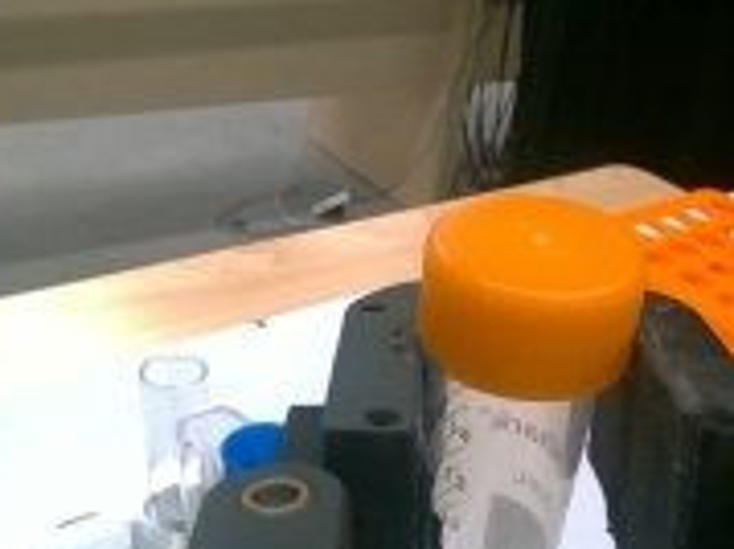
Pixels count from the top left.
Operator: What distance is point [465, 399] from the camera at?
[A] 0.1 m [B] 0.2 m
Robot: A
Operator: What's the distance to point [449, 145] from the camera position?
[A] 2.0 m [B] 2.8 m
Robot: A
Operator: Which one is closer to the lens, point [289, 133] or point [145, 18], in this image?
[A] point [289, 133] [B] point [145, 18]
Robot: B
Operator: Checking: how far is point [129, 194] from point [449, 145]?
[A] 1.5 m [B] 0.7 m
Robot: B
Operator: Point [305, 383] from point [145, 18], distance?
[A] 1.3 m [B] 0.7 m [C] 0.3 m [D] 2.5 m
Robot: A
Operator: Looking at this photo, what's the depth of point [305, 383]?
[A] 0.4 m [B] 0.8 m [C] 0.2 m
Robot: A
Operator: How much distance separates the camera from point [645, 6]?
[A] 0.7 m [B] 1.4 m
Robot: B
Operator: What's the distance from my viewpoint to point [129, 194]?
[A] 3.2 m [B] 2.1 m
Robot: B
